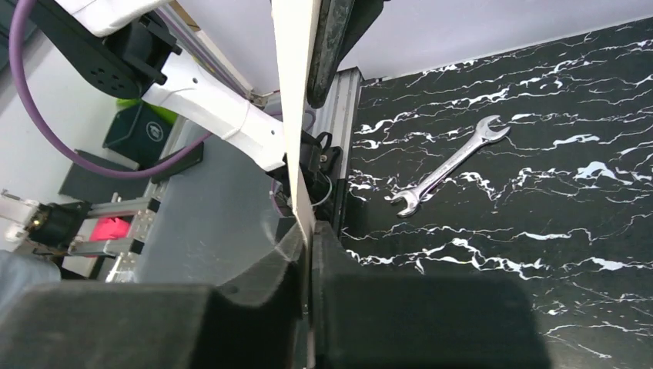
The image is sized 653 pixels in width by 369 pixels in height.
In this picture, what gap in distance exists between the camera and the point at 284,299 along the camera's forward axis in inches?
2.69

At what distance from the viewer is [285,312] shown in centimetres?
6.9

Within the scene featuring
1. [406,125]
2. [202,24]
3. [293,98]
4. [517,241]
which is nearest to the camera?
[293,98]

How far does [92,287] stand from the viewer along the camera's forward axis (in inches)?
1.30

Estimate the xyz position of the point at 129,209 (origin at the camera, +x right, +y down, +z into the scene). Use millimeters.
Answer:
(-506, 55, 850)

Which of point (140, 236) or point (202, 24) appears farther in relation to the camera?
point (140, 236)

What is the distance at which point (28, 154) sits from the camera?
186.0 centimetres

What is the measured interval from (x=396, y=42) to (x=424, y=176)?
296 mm

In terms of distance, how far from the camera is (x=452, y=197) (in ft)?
1.647

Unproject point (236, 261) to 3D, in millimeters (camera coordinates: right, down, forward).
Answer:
(-171, 140, 632)

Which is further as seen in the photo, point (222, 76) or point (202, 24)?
point (222, 76)

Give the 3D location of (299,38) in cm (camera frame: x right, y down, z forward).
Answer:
(-0.8, -4.5, 10.0)

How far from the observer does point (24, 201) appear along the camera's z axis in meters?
0.824

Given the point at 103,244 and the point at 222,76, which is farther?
the point at 103,244

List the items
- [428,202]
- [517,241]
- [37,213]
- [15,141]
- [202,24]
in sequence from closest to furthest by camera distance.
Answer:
1. [517,241]
2. [428,202]
3. [202,24]
4. [37,213]
5. [15,141]

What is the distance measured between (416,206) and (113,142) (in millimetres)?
2257

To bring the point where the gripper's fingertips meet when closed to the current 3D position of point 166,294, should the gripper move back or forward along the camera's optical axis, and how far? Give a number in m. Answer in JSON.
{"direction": "back", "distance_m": 0.117}

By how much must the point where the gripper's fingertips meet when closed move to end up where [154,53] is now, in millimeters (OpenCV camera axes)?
(-186, -169, 223)

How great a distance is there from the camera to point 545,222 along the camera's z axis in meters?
0.430

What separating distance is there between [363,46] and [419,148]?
0.264 metres

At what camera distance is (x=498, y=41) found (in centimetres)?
60.0

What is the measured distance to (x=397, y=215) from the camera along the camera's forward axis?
525 mm

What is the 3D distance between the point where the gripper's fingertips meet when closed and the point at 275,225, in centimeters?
49.3

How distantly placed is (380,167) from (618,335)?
1.224 ft

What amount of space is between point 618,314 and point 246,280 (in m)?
0.448

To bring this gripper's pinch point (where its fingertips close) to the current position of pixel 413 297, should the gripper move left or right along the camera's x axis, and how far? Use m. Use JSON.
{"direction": "right", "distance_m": 0.016}

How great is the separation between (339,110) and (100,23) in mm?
465
